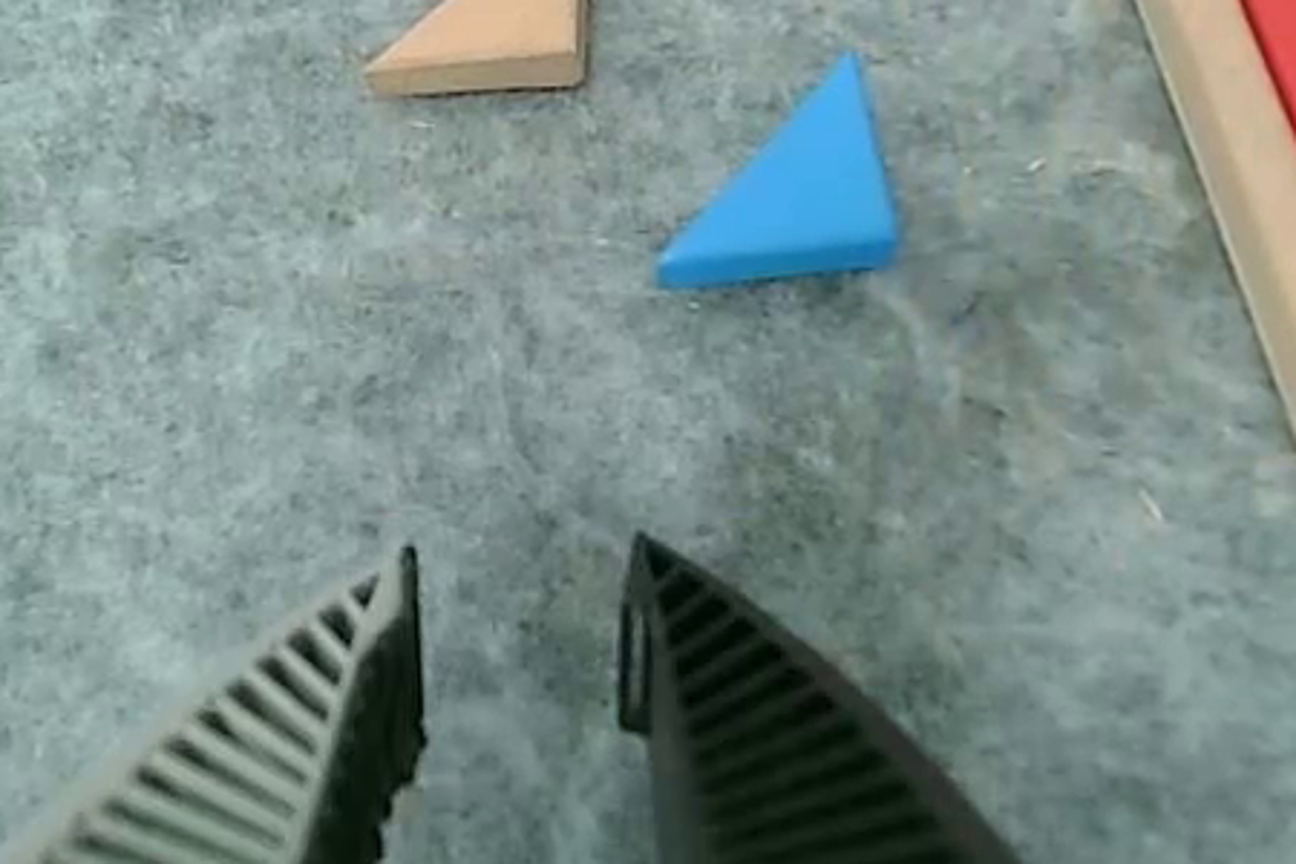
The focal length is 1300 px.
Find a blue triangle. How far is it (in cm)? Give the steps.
Pixel: (807, 205)
Edge pixels: (749, 162), (861, 266)
Span in the image = √((861 − 749)² + (266 − 162)²) = 153 px
Actual span ≈ 2.2 cm
Depth = focal length × actual span / span in the image = 1300 × 2.2 / 153 = 18.7 cm
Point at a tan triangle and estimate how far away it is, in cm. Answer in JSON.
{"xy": [508, 30], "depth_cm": 20.3}
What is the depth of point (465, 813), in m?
0.162
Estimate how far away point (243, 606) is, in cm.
17.6
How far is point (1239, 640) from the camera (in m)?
0.163
